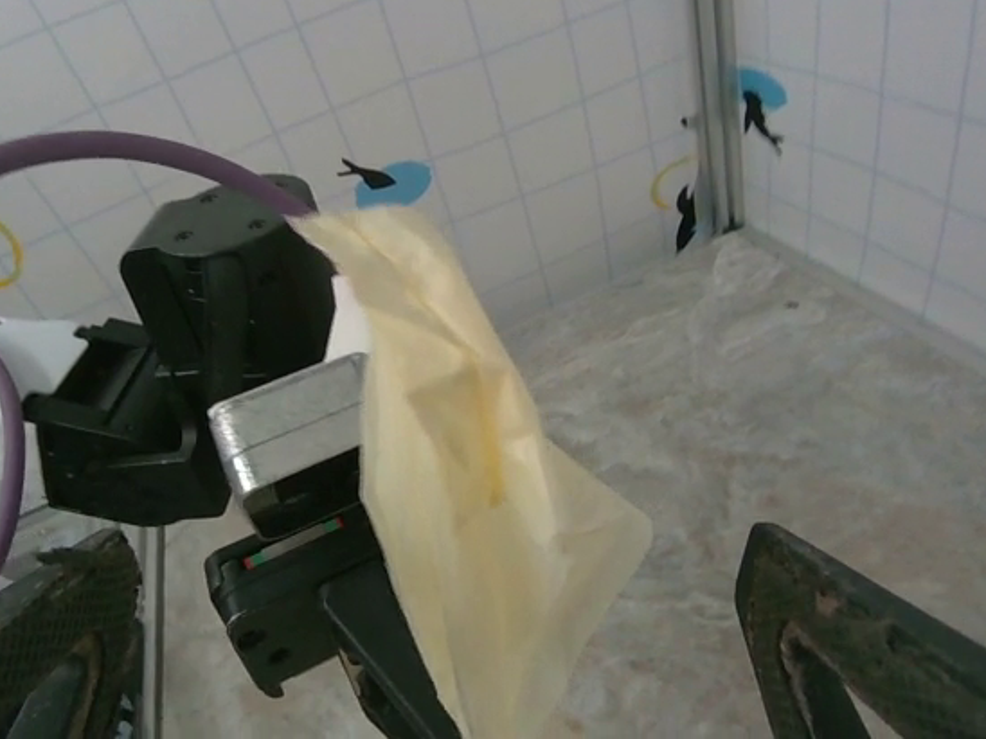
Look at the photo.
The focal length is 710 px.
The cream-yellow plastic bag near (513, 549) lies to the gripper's right.
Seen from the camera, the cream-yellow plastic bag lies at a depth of 12 cm.
